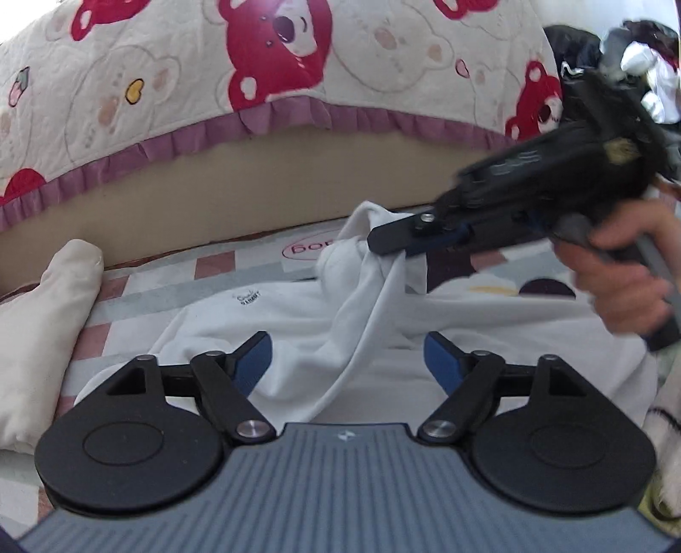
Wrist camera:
> Measure the patterned sheet at (238, 264) to the spot at (184, 266), straight line.
roughly 102 mm
> Work out how far the patterned sheet at (238, 264) is from the camera's viewpoint.
roughly 486 mm
> Let me know the depth of the spot at (512, 451).
roughly 50 mm
> Has the spot at (280, 126) got more than 200 mm of space between it and the camera? Return a boolean.
true
> What's the depth of the spot at (524, 160) in this frame?
roughly 121 mm
> Could you estimate how far the spot at (84, 352) is from the camera?
roughly 316 mm
> Compute the norm of the vector from the spot at (611, 238) to the spot at (84, 352).
roughly 548 mm
> Compute the norm of the vector from the spot at (524, 160) to the spot at (512, 451).
roughly 120 mm
